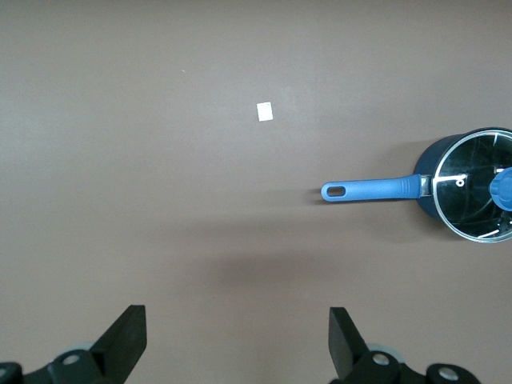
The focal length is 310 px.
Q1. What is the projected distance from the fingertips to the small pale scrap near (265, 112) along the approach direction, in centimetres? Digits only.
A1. 40.0

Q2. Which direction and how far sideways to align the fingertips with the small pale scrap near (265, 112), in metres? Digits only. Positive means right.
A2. +0.021

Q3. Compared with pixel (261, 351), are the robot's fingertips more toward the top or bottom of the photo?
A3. top

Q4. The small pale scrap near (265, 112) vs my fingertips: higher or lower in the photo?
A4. higher

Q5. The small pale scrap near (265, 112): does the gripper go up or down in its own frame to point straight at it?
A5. up

